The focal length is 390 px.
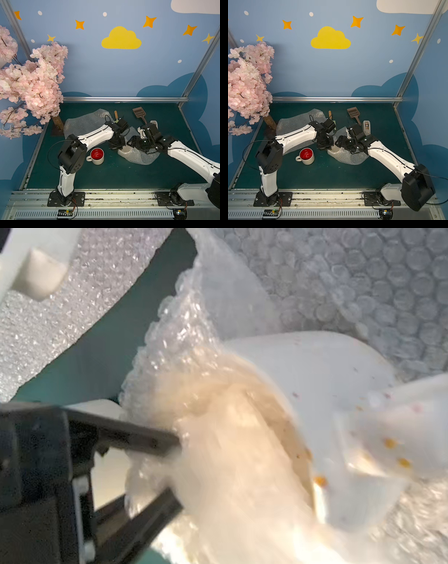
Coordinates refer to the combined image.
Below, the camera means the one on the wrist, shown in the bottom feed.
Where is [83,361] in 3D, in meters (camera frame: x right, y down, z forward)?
(-0.117, -0.026, 0.325)

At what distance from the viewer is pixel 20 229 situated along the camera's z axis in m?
0.121

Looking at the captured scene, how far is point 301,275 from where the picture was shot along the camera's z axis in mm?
208

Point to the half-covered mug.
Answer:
[319, 384]

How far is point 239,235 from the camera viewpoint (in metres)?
0.227

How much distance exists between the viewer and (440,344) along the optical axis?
0.176 m

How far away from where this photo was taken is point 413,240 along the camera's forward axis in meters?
0.177

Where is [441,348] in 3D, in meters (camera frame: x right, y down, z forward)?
(0.096, -0.019, 0.176)

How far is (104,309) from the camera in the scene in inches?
11.81

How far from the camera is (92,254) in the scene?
30.1cm

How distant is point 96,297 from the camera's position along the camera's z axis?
30.3cm
